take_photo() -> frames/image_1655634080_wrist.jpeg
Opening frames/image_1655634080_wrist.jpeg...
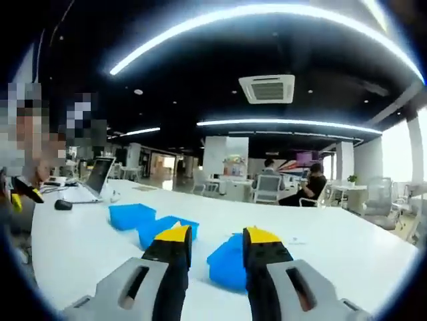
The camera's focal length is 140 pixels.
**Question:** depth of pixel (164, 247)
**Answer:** 0.07 m from the camera.

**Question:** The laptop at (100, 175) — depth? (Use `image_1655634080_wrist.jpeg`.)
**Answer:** I'd estimate 0.61 m.

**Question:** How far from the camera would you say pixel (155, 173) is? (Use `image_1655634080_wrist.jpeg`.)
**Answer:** Depth: 4.12 m.

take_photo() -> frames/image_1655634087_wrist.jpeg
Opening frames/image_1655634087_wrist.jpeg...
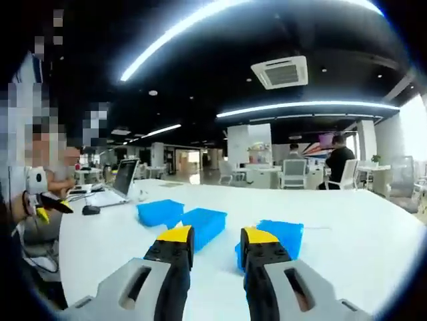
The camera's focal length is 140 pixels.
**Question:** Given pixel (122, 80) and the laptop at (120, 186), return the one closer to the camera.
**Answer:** The laptop at (120, 186) is nearer.

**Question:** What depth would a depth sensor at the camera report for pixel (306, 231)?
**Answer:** It's about 0.33 m away.

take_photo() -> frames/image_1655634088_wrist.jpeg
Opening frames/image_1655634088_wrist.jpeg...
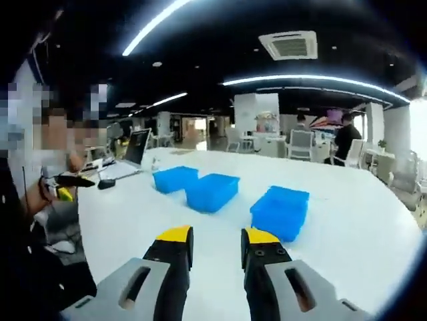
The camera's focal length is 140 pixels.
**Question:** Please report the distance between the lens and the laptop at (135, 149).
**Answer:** Roughly 0.80 m.

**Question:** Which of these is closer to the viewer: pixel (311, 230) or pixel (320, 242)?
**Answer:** Pixel (320, 242), by the look of it.

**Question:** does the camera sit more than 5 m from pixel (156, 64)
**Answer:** Nope

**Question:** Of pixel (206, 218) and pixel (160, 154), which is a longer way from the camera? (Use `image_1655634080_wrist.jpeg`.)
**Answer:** Pixel (160, 154) is farther.

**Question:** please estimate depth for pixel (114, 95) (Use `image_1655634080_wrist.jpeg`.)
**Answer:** Looks like 2.45 m.

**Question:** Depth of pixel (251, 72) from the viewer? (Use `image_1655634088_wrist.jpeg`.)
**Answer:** I'd say 2.90 m.

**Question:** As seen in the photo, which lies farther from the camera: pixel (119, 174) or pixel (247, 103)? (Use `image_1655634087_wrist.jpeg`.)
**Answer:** The farther one is pixel (247, 103).

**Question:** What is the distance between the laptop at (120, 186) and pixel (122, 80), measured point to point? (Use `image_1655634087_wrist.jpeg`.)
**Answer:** About 2.37 m.

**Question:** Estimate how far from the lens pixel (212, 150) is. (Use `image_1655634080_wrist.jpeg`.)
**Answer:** Around 4.30 m.

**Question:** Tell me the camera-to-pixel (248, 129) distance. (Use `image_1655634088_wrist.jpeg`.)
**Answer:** Somewhere near 3.98 m.

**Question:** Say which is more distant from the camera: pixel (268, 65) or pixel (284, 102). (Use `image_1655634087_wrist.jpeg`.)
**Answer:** That would be pixel (284, 102).

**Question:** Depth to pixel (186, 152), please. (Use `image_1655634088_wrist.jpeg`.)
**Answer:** That's 1.37 m.

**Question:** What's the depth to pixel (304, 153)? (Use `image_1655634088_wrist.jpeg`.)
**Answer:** 2.15 m or so.

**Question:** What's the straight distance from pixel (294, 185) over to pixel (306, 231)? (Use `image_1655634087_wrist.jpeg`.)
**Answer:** It comes to 2.14 m.

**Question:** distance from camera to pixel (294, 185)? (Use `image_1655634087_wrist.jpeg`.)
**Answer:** Estimated at 2.16 m.

